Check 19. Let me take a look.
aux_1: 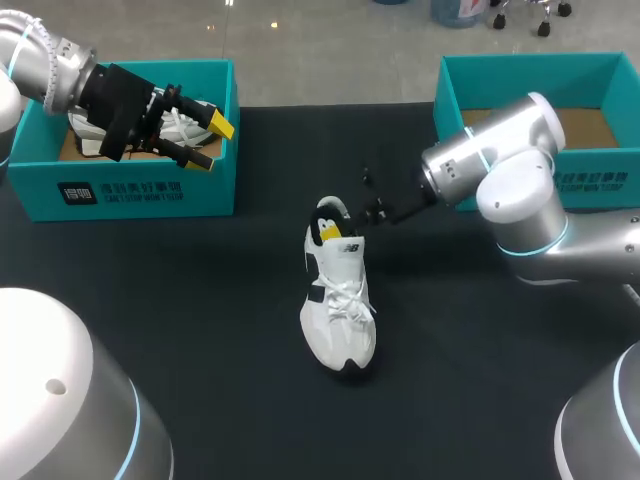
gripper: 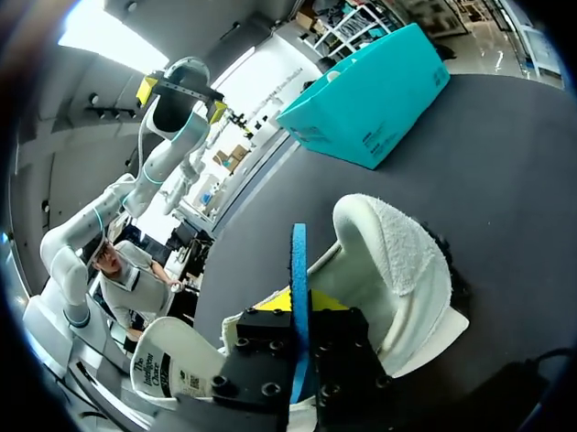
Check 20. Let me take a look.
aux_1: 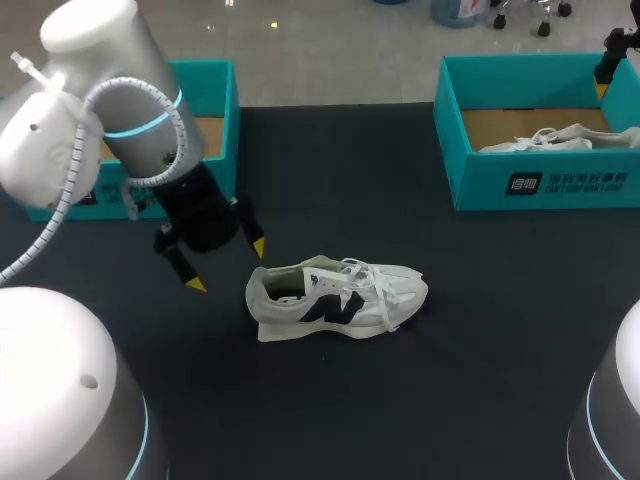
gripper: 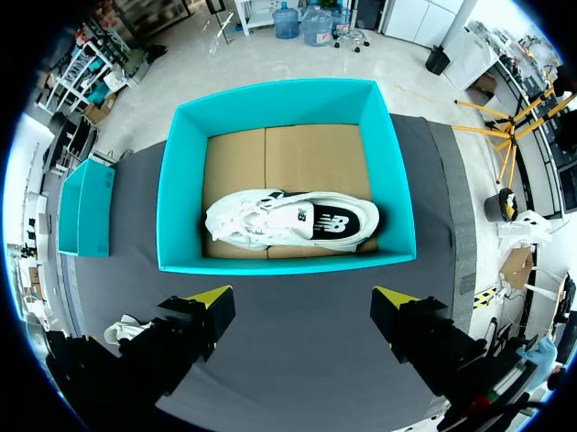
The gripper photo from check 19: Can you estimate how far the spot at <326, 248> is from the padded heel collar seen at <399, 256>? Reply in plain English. It's about 7.5 inches.
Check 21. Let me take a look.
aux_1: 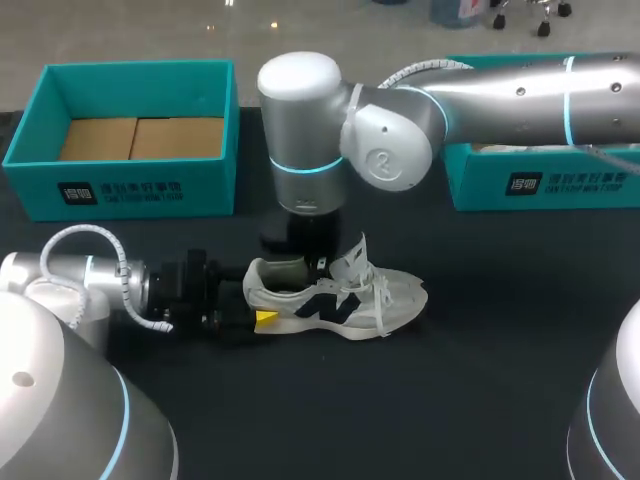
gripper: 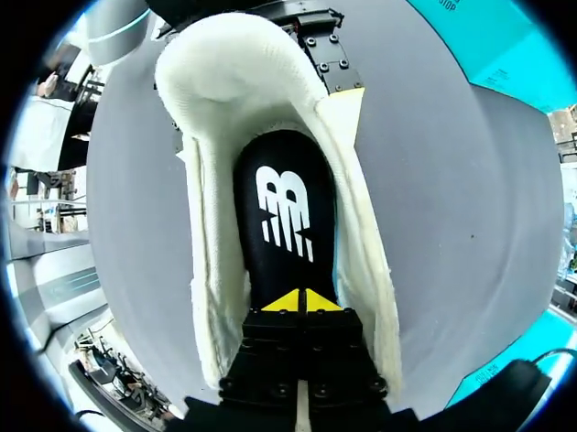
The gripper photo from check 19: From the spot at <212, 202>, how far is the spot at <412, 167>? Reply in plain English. Best guess: 172.6 inches.
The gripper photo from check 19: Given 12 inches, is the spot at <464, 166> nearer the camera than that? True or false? true
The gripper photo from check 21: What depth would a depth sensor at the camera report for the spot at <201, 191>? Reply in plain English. Estimated at 2.9 inches.
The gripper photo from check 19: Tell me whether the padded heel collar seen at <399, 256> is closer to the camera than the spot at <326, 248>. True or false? true
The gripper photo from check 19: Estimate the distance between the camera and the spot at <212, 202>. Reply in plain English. 163.1 inches, roughly.
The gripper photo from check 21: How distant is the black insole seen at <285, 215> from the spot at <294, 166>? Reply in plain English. ~1.1 inches
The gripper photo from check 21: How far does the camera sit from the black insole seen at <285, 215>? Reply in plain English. It's about 4.4 inches away.
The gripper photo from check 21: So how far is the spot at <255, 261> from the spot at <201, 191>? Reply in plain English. roughly 2.3 inches
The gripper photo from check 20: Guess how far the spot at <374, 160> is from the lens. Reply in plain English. I'd estimate 12.7 inches.
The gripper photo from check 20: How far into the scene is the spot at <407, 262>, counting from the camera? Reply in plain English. Estimated at 13.1 inches.
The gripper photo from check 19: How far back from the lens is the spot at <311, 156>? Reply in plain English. I'd estimate 20.1 inches.
